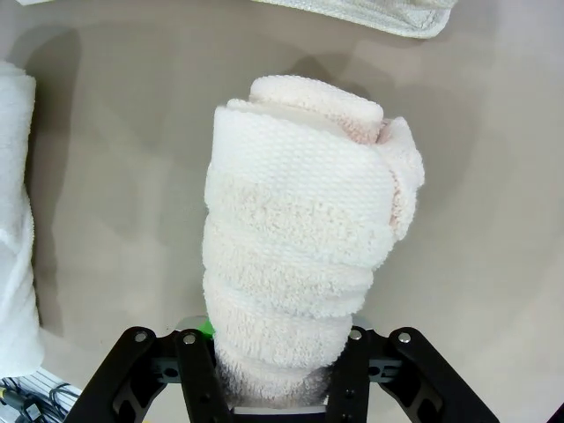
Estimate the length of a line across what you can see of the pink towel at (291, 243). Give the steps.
Actual span ≈ 5.4 cm
Endpoints: (204, 232), (386, 256)
Apparent span = √((386 - 204)² + (256 - 232)²) = 184 px
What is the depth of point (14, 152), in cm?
12.9
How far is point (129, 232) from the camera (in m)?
0.168
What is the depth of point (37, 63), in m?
0.142
